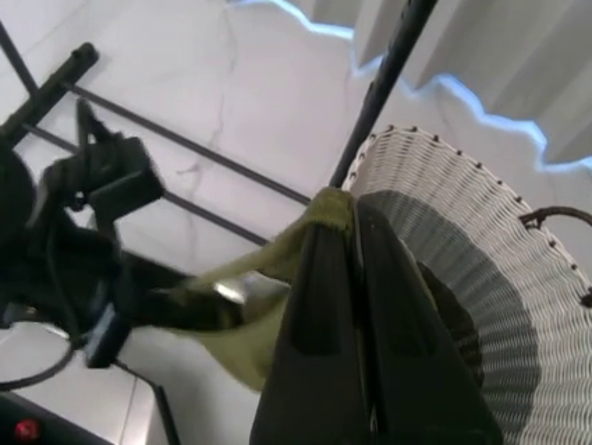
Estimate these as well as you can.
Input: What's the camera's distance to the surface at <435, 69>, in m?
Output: It's about 1.214 m away.
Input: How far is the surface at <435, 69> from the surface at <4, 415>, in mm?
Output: I get 1191 mm.
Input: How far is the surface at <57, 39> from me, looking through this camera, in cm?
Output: It's roughly 117.2 cm from the lens.
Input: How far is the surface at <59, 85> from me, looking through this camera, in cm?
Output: It's about 108.4 cm away.
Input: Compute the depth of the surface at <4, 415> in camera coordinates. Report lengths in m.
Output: About 0.622 m from the camera.
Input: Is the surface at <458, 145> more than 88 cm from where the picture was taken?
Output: Yes.
